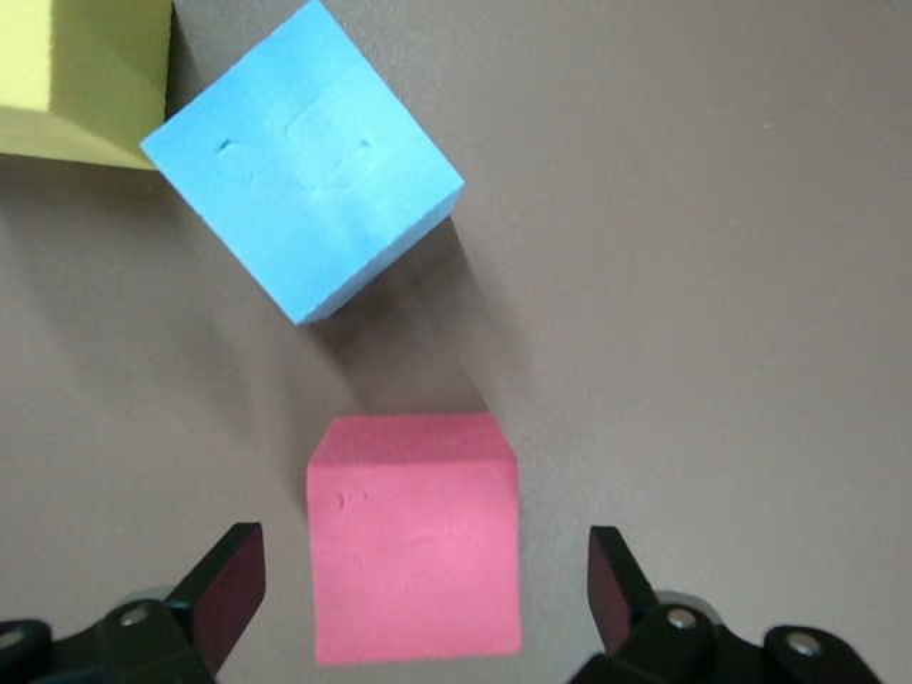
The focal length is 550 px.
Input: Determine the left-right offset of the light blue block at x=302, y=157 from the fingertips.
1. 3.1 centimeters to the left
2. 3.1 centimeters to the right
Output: 1
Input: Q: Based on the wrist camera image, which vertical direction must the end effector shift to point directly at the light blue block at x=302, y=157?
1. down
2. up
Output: 2
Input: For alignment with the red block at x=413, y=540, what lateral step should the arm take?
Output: 0.3 centimeters to the left
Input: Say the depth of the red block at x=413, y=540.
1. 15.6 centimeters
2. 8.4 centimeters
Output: 1
